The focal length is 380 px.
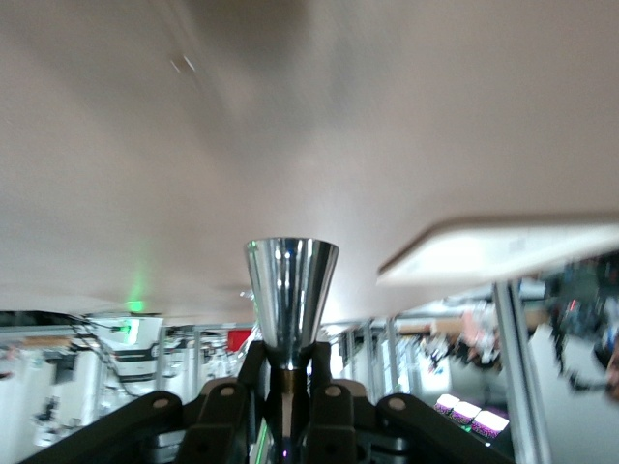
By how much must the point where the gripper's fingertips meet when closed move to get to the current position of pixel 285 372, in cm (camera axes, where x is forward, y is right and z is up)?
(-2.6, 0.0, 1.2)

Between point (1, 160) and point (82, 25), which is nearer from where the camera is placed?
point (82, 25)

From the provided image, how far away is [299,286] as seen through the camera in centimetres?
13.8

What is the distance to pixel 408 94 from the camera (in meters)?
0.17

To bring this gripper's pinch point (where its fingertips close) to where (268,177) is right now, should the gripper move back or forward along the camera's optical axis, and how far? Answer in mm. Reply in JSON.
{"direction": "forward", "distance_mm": 85}

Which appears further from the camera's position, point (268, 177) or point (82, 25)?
point (268, 177)

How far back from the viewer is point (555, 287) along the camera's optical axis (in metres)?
0.75

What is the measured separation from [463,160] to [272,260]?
0.16m

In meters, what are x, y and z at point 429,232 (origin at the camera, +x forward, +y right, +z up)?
(0.394, 0.123, 0.004)

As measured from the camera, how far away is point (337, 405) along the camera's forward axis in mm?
110

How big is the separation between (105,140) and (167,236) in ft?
0.61

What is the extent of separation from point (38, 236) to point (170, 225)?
5.29 inches

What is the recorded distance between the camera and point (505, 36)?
13.9 centimetres

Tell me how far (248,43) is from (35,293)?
29.90 inches

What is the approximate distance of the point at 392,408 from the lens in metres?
0.11

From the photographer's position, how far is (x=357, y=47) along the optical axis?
0.14 metres

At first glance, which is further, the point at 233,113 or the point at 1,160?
the point at 1,160

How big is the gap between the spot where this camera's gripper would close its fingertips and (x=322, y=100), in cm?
12.6

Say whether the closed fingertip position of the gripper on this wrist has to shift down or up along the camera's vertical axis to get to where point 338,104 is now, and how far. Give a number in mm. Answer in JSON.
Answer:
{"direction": "up", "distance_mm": 124}

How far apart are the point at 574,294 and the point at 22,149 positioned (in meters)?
0.84

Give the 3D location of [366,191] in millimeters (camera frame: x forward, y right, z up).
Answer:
(281, 40, 33)

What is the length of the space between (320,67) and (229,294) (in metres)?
0.71

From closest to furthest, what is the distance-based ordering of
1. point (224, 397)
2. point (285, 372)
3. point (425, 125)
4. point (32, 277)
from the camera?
point (224, 397), point (285, 372), point (425, 125), point (32, 277)

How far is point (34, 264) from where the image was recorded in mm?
465

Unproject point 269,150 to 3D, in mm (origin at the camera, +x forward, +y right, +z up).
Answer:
(215, -25, 49)

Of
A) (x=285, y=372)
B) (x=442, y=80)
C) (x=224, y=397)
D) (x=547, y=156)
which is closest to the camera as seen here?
(x=224, y=397)

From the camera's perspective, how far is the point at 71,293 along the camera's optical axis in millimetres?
713
